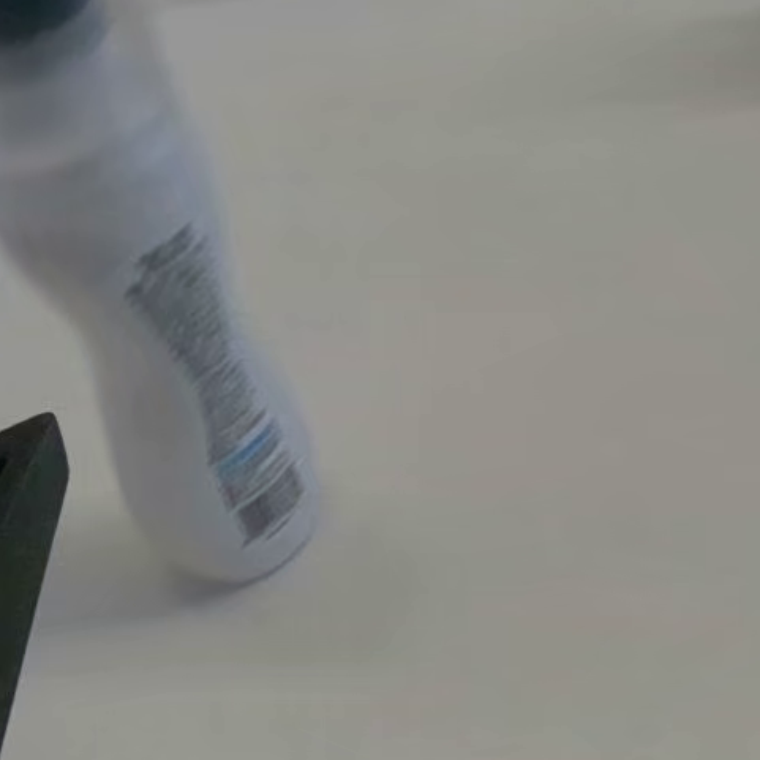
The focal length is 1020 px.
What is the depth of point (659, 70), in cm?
38.3
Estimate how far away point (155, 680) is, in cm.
24.7
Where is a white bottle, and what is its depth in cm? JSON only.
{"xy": [149, 305], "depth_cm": 19.4}
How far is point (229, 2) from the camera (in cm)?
48.8
